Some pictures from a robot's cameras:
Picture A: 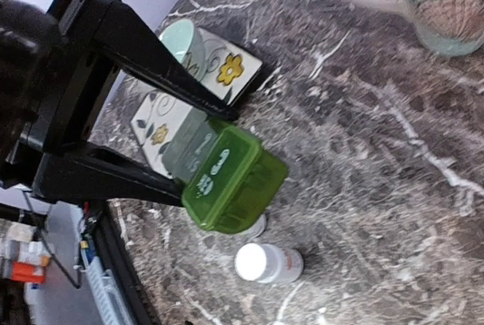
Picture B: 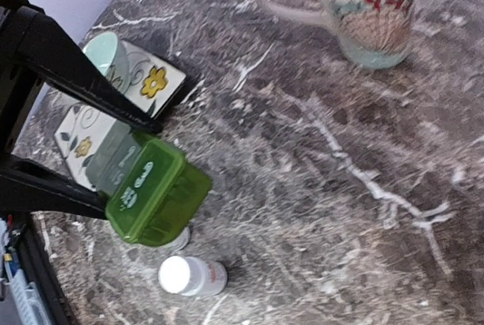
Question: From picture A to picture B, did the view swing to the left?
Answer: no

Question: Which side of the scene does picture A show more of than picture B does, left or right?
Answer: left

